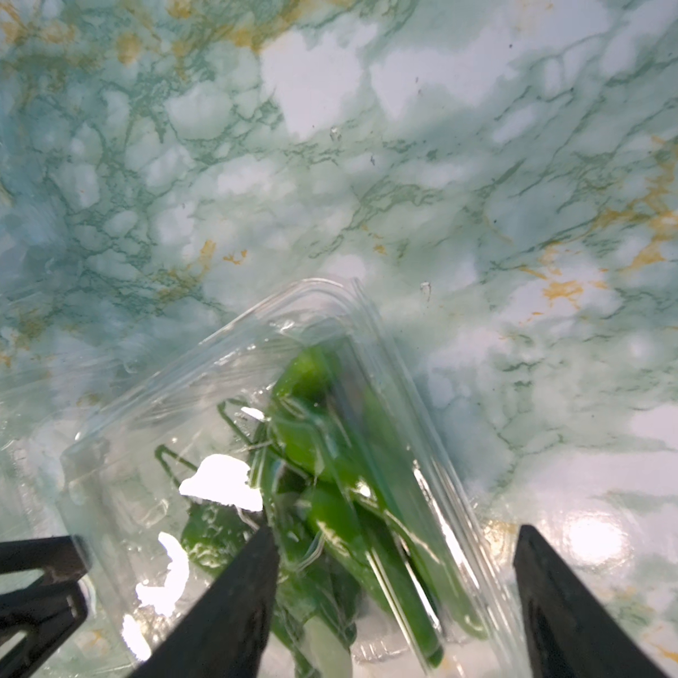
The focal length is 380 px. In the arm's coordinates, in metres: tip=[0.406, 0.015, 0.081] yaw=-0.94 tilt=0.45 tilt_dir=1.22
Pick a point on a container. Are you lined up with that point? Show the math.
Container: at (400, 615)
Spot straight below the gripper: (426, 445)
Offset right in the image: about -0.006 m
Offset up in the image: about -0.055 m
Image right, in the arm's axes = (cos(yaw), sin(yaw)) = (cos(-0.94), sin(-0.94)) = (0.590, -0.808)
Image up, in the arm's axes = (-sin(yaw), cos(yaw)) = (0.808, 0.590)
Move = offset right * image right + offset up * image up = -0.006 * (0.590, -0.808) + (-0.055) * (0.808, 0.590) = (-0.048, -0.028) m
Target = tip + move = (0.406, 0.015) + (-0.048, -0.028) = (0.358, -0.013) m
Length of the move = sqrt((-0.048)^2 + (-0.028)^2) = 0.056 m
Lined up (within 0.02 m)? 0.056 >= 0.02, so no
